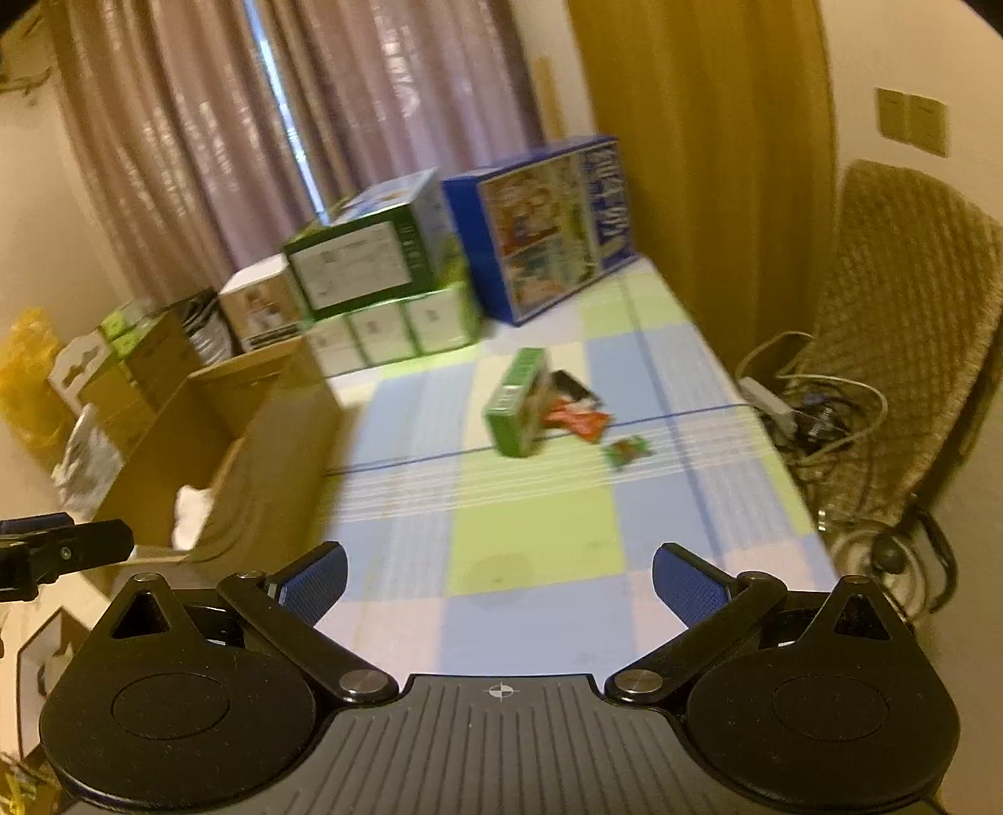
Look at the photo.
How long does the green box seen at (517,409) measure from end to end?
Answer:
12.4 centimeters
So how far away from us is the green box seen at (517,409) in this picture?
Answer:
45.3 centimeters
